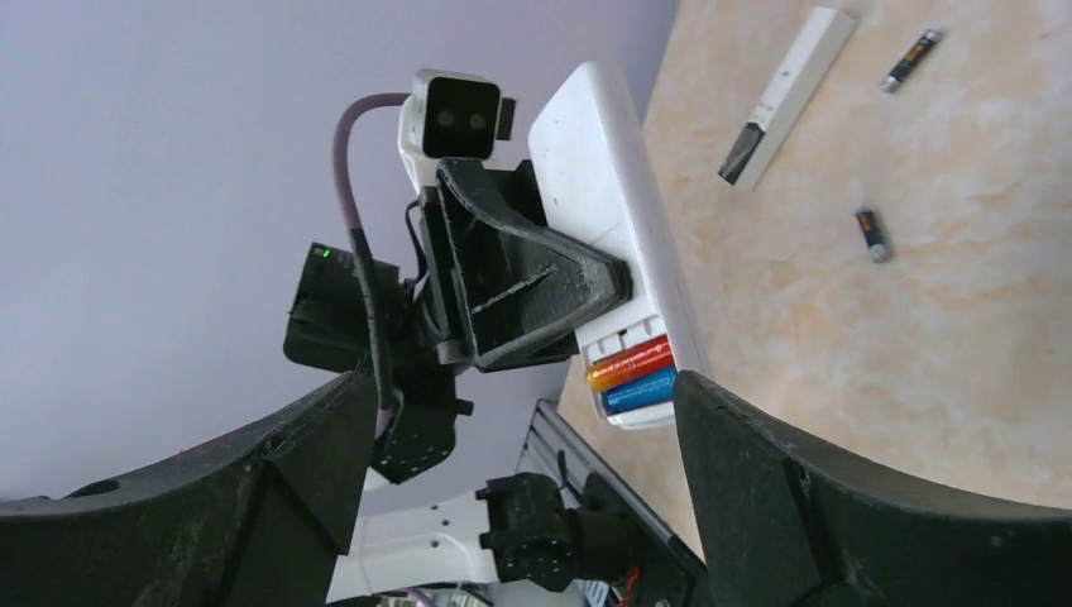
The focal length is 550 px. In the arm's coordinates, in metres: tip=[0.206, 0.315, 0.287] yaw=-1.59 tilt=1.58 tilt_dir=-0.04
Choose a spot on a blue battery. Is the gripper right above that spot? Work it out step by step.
Blue battery: at (649, 391)
Going straight down, the gripper lands: right of the image
Gap right in the image ≈ -0.012 m
Gap up in the image ≈ 0.019 m
Image right, in the arm's axes = (cos(yaw), sin(yaw)) = (cos(-1.59), sin(-1.59)) = (-0.019, -1.000)
Image up, in the arm's axes = (-sin(yaw), cos(yaw)) = (1.000, -0.019)
Move = gap right × image right + gap up × image up = -0.012 × (-0.019, -1.000) + 0.019 × (1.000, -0.019) = (0.019, 0.012) m
New position = tip + move = (0.206, 0.315) + (0.019, 0.012) = (0.225, 0.327) m
Distance to move = √(0.019² + 0.012²) = 0.022 m
Lined up (within 0.02 m)? 0.022 ≥ 0.02, so no
